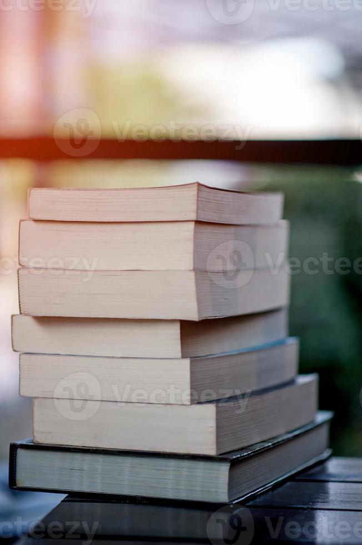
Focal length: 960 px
| viewer distance to the dark hardcover book cover | 61.8 cm |
| camera range to the stack of books | 64.0 cm |
| point-to-point distance the stack of books at x=161, y=345–the dark hardcover book cover at x=222, y=457 | 8.3 cm |
| camera depth of the spot at pixel x=213, y=461 | 62.0 cm |
| direct distance the spot at pixel x=291, y=460–the spot at pixel x=213, y=461 | 11.6 cm |
| measured depth of the spot at pixel x=252, y=300 | 71.1 cm |
| Distance (the spot at pixel x=47, y=203, the spot at pixel x=252, y=300) | 16.8 cm |
| the spot at pixel x=291, y=460 distance from lens | 71.7 cm |
